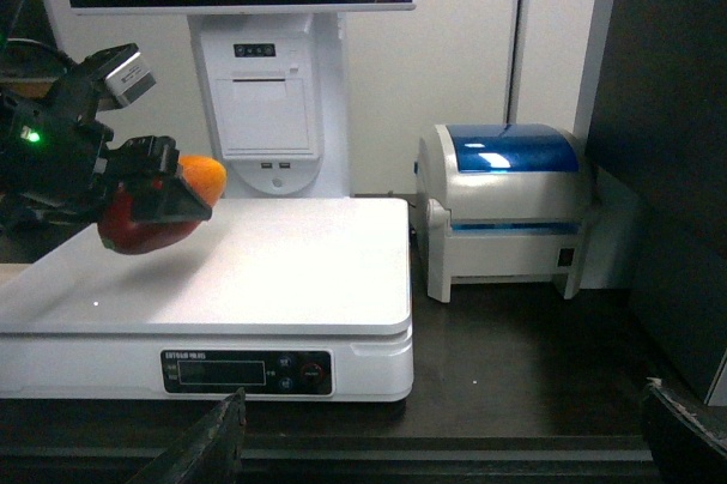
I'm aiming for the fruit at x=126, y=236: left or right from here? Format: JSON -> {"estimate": "left"}
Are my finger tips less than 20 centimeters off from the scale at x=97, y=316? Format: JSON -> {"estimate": false}
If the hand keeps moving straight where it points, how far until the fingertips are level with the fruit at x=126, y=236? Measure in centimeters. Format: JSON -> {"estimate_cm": 24.0}
